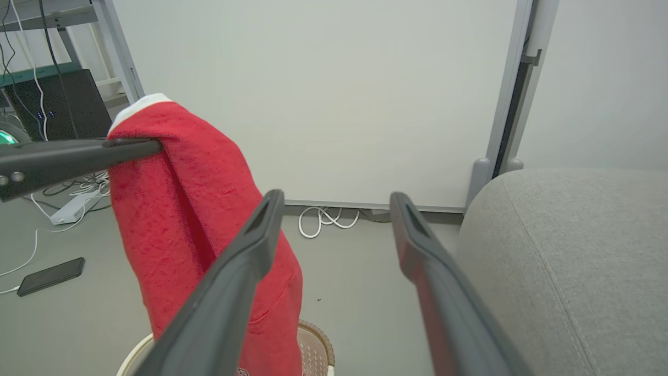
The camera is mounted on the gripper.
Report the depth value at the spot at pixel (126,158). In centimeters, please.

around 14.4 centimeters

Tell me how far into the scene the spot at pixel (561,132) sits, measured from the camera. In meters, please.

around 0.621 meters

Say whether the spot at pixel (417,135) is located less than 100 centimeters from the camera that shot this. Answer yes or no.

yes

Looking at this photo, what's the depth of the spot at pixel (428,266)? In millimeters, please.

around 67 millimeters

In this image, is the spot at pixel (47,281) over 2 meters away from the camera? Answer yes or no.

no

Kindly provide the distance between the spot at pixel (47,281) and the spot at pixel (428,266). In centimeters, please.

around 111.3 centimeters

